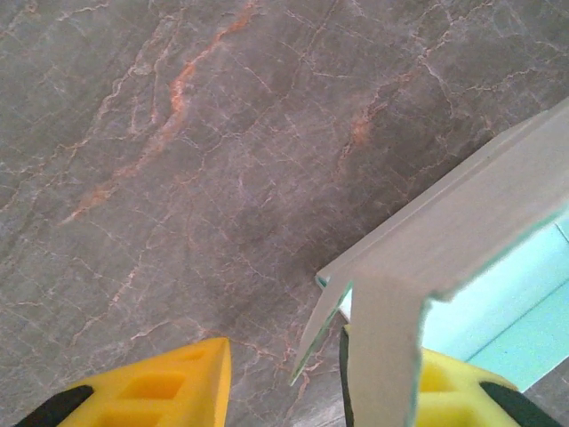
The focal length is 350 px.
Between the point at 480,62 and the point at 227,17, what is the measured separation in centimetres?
16.5

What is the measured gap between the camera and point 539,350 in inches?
7.81

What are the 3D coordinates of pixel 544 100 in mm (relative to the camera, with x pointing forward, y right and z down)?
(228, 174, -75)

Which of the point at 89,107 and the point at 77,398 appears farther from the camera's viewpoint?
the point at 89,107

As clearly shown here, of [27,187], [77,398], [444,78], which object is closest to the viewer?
[77,398]

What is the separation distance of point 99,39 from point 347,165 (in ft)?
0.551

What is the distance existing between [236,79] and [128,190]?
0.307 feet

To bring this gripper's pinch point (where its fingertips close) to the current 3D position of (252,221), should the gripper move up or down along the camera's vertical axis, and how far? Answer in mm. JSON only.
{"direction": "up", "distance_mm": 31}

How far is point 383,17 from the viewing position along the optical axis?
0.729 ft

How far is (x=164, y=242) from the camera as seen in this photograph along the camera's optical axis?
0.207 meters

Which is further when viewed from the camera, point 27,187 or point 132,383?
point 27,187

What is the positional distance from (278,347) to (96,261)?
119mm

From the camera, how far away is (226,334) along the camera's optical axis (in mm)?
208

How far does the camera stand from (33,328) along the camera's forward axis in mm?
200

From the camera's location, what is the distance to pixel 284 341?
21.0cm

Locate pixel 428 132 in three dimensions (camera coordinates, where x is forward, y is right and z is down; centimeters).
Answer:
(22.1, 9.4, -5.2)

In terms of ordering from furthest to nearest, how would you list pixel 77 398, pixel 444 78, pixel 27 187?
pixel 444 78 > pixel 27 187 > pixel 77 398

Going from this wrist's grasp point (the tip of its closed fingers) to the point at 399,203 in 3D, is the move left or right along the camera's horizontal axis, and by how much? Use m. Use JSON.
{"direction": "right", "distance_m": 0.074}

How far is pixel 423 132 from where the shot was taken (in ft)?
0.726

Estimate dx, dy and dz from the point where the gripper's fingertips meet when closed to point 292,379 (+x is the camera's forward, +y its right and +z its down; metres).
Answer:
(0.113, 0.006, 0.063)

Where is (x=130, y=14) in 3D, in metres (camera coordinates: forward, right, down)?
(0.210, -0.091, -0.121)

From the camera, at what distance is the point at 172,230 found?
0.680 ft

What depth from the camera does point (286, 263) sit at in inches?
8.34

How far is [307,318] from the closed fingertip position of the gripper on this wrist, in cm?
12.2

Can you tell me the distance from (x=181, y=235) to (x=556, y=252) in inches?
9.17

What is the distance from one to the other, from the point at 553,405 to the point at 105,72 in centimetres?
34.7

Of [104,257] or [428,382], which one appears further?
[104,257]
